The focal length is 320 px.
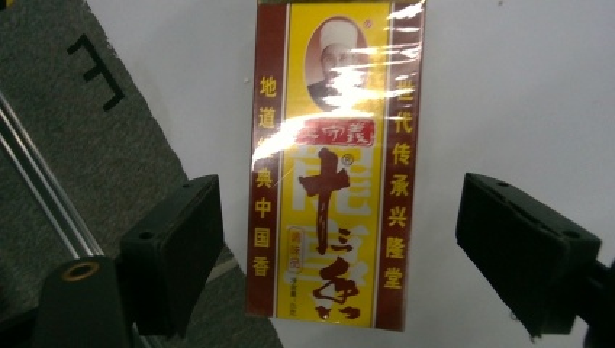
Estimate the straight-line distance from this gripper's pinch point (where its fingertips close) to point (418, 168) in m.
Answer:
0.042

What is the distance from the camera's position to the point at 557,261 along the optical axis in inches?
2.46

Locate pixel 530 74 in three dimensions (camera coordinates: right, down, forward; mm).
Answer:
(89, -40, 125)

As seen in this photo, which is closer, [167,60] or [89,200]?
[167,60]

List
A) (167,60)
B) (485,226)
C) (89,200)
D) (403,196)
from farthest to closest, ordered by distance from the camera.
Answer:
(89,200) > (167,60) > (403,196) > (485,226)

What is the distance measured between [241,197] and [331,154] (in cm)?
5.2

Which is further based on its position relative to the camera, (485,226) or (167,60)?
(167,60)

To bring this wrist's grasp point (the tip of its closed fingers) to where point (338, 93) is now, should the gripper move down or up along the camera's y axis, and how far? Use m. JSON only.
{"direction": "up", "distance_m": 0.036}

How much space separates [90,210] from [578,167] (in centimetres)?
101.1

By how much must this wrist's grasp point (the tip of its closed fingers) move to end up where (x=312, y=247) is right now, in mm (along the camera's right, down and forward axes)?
(-8, 19, 0)

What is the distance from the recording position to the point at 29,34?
0.845 metres

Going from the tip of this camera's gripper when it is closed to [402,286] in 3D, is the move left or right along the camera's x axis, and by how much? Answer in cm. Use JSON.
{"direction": "right", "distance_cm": 2.4}

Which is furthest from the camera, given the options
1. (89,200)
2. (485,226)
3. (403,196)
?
(89,200)

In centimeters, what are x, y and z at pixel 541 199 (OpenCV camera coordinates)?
(9.5, 1.0, 12.7)

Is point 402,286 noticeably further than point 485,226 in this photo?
Yes

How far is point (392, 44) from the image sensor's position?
10.7cm

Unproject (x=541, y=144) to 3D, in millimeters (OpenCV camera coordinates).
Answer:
(94, -12, 126)

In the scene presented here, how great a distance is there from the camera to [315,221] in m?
0.113

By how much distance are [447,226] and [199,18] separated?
14.1 centimetres

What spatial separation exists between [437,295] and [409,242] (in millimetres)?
43

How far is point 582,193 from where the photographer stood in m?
0.125

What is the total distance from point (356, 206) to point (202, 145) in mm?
76

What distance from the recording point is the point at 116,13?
0.143 metres

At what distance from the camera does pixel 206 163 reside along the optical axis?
0.142 meters

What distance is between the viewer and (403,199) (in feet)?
0.355

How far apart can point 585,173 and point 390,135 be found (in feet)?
0.279

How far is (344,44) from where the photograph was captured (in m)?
0.109
